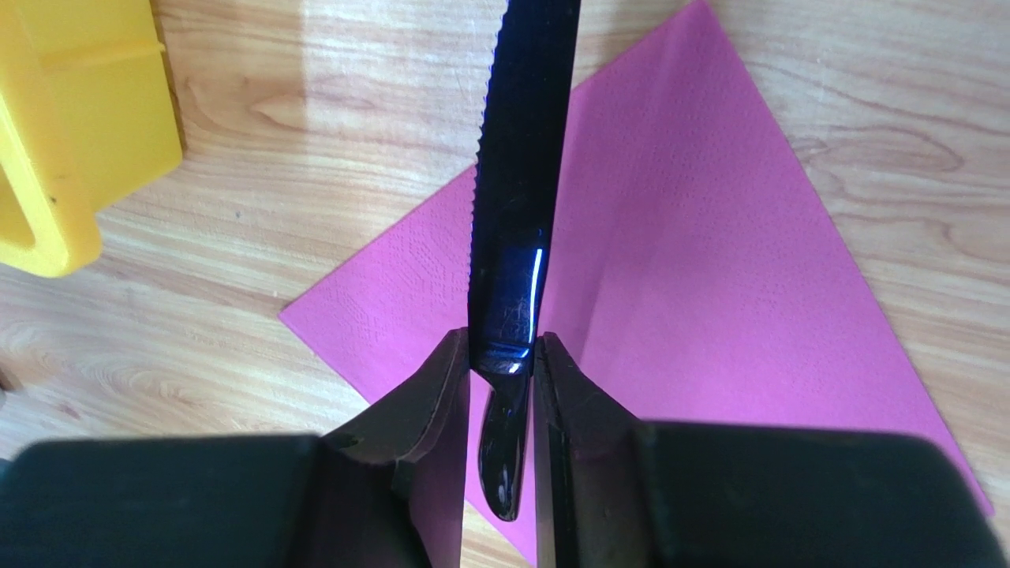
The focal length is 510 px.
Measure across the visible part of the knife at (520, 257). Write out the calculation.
Real size ≈ 1.9 cm
Edges: (471, 251), (547, 261)
Size in pixels = √((547 - 471)² + (261 - 251)²) = 77 px
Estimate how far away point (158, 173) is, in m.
0.18
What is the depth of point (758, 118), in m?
0.13
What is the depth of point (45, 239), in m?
0.14
